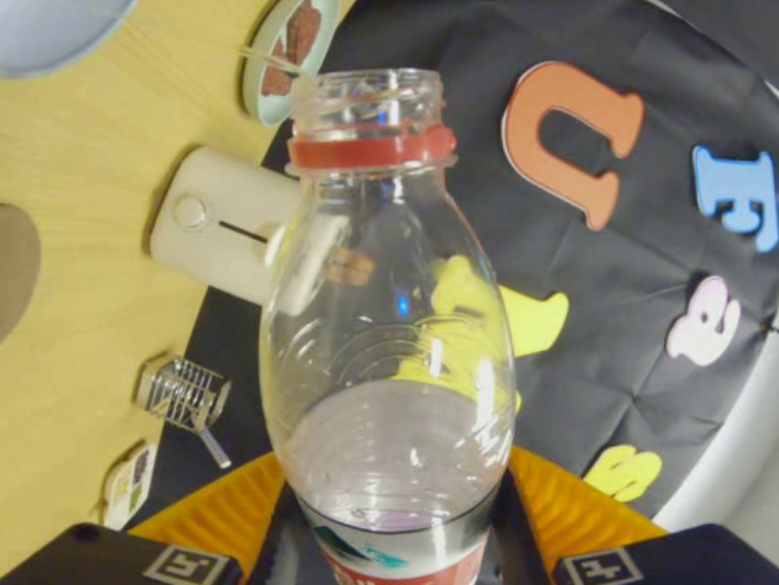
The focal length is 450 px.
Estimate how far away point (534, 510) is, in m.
0.093
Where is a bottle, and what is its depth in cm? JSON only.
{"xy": [386, 334], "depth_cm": 8.4}
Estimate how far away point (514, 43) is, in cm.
78.1
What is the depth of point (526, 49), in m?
0.789
